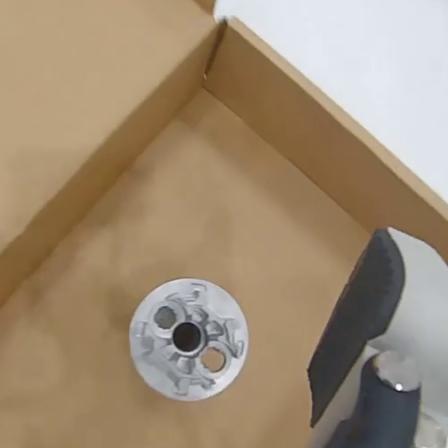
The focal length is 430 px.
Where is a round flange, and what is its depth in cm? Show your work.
Location: (186, 330)
Opposite edges: (188, 278), (188, 400)
Size in the image = 400 - 278 = 122 px
True size ≈ 5.5 cm
Distance = focal length * true size / size in the image = 430 * 5.5 / 122 = 19.4 cm
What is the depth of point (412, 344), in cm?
7.9
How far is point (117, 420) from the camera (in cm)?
24.0
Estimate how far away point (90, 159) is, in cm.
19.7
